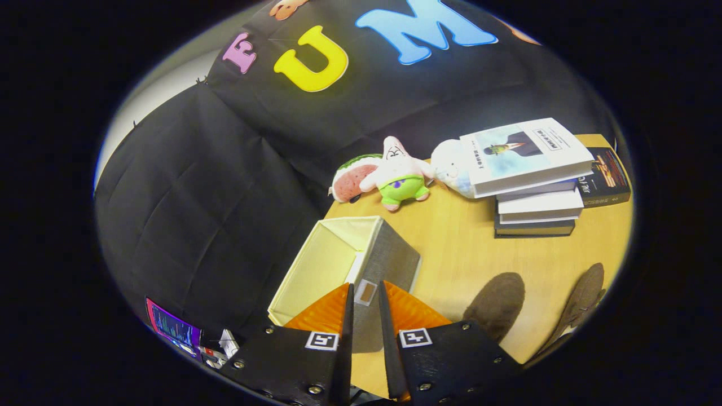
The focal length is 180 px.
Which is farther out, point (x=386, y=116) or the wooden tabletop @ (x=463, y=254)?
Point (x=386, y=116)

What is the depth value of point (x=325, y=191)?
115.3 cm

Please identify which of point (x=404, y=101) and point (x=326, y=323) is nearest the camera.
Point (x=326, y=323)

